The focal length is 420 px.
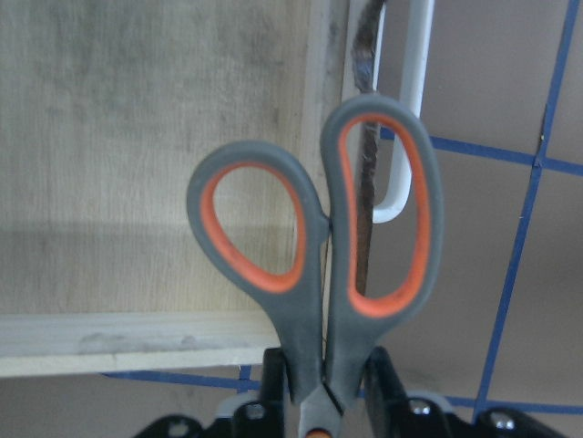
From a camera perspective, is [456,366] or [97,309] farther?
[456,366]

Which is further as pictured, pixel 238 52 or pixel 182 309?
pixel 182 309

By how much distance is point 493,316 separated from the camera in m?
0.408

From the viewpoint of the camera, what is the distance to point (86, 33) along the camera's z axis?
0.707ft

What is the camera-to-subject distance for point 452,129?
0.372 m

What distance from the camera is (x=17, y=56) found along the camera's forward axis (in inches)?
8.27

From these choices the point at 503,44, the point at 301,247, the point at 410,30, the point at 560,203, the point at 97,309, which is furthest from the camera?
the point at 560,203

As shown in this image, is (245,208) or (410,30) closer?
(410,30)

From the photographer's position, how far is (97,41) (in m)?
0.217

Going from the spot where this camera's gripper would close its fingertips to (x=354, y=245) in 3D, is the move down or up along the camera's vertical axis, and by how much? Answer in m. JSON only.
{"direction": "up", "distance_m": 0.050}

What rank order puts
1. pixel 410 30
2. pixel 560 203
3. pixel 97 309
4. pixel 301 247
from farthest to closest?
1. pixel 560 203
2. pixel 97 309
3. pixel 410 30
4. pixel 301 247

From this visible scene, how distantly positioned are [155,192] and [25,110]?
0.075 m

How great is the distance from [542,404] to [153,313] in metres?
0.408

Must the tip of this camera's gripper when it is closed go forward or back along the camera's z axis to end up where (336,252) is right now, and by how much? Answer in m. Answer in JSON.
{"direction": "back", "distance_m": 0.023}

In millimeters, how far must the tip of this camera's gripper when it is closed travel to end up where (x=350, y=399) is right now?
16

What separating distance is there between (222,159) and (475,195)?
31.6 centimetres

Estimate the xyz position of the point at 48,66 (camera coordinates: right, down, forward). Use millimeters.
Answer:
(-124, -79, 214)

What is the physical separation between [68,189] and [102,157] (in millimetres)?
25

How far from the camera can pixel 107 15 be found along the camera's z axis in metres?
0.216

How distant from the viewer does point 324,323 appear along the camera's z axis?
0.504 feet

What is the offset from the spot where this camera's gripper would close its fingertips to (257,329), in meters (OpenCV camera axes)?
(-0.032, 0.004, 0.080)

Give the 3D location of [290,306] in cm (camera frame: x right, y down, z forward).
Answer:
(-0.1, 2.8, 13.8)

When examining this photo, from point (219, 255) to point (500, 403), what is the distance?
1.348ft

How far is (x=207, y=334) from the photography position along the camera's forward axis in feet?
0.748

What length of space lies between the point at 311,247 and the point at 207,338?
116mm

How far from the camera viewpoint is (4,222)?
22.3cm

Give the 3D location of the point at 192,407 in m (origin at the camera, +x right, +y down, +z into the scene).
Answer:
(-0.092, 0.172, 0.391)
